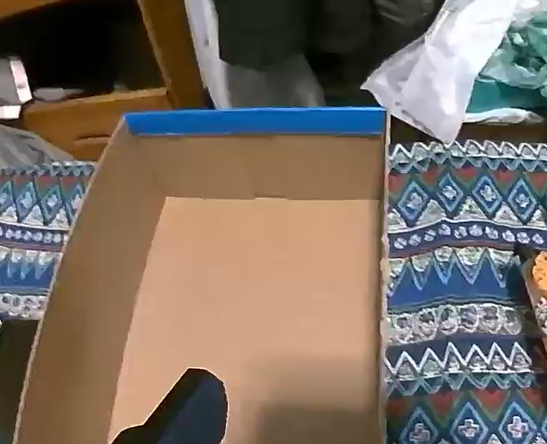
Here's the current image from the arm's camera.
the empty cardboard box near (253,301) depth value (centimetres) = 41.7
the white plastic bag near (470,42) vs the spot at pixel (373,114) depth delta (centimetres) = 16.2
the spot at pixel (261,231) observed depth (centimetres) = 45.5
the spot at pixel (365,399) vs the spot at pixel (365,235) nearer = spot at pixel (365,399)
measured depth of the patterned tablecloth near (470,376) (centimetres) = 32.7
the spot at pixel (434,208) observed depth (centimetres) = 41.6
